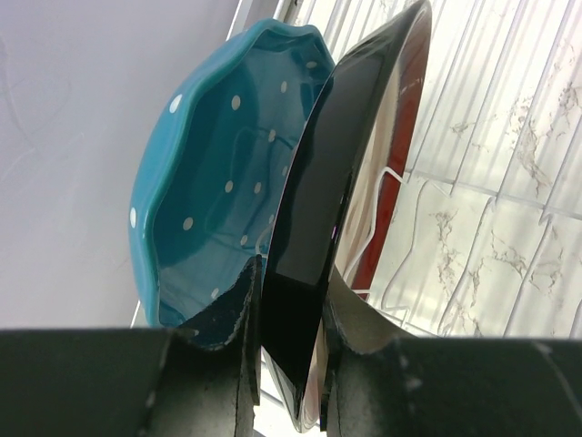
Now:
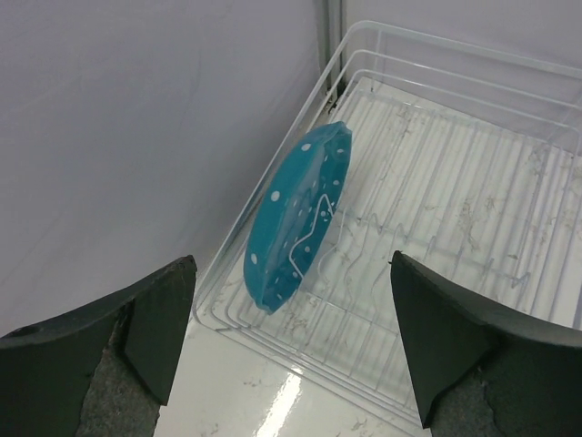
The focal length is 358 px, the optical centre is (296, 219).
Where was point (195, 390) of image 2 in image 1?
hidden
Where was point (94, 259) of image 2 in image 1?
out of view
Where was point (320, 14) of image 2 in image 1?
out of view
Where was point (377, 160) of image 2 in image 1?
hidden
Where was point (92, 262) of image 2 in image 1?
out of view
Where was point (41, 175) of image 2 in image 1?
out of view
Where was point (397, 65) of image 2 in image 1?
out of view
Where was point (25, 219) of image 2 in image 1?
out of view
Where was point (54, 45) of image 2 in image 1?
out of view
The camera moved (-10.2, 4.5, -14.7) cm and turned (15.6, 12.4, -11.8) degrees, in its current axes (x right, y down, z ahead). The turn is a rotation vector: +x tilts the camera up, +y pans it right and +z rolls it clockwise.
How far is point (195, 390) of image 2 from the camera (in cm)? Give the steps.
In image 1: hidden, so can't triangulate
Depth by eye: about 40.4 cm
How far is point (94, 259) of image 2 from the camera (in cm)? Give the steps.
In image 1: out of view, so can't triangulate
Depth by eye: about 32.0 cm
